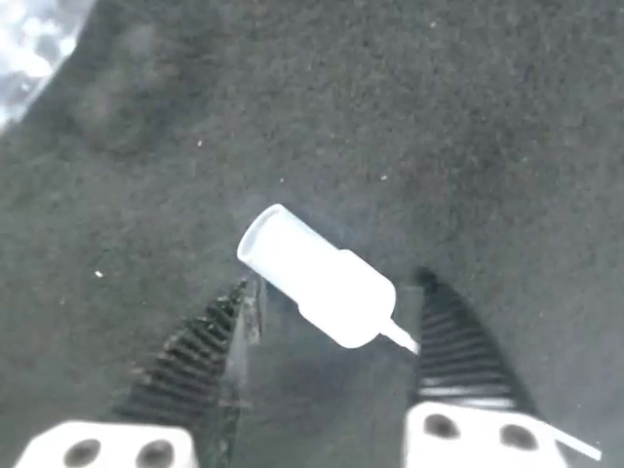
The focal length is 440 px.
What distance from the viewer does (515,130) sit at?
4.85 inches

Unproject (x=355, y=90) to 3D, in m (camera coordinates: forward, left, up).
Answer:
(0.111, -0.012, 0.035)

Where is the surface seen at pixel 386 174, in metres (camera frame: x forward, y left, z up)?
(0.123, -0.022, 0.016)

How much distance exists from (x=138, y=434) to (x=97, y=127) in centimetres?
6.9

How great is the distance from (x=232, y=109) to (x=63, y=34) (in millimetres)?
38

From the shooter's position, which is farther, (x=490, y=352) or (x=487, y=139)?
(x=487, y=139)

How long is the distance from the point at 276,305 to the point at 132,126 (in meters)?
0.067

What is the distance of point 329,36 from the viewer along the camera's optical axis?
104mm

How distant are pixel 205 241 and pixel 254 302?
0.072ft

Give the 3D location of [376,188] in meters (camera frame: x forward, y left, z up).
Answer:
(0.125, -0.020, 0.012)

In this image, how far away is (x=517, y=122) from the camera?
12.2 centimetres

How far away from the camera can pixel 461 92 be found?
0.115m

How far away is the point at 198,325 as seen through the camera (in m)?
0.106

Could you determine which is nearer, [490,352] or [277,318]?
[490,352]

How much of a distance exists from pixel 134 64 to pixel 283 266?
63 mm

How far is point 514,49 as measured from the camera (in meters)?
0.113

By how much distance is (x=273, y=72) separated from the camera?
0.106 m

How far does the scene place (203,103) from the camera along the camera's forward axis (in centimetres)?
10.6

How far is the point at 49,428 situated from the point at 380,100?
5.74 inches

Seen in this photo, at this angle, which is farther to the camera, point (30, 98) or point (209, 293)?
point (209, 293)

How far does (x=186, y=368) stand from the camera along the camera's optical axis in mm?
95
